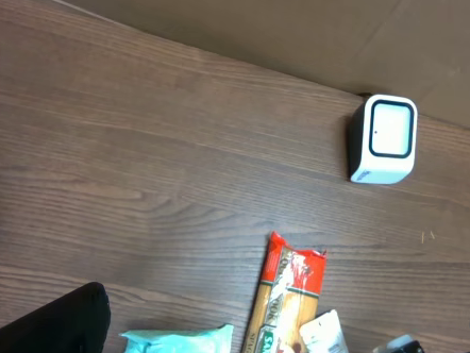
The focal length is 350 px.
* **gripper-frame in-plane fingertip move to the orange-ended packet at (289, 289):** Right by 0.2 in / down by 10.1 in.
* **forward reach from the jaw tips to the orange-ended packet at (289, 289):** 10.8 in.
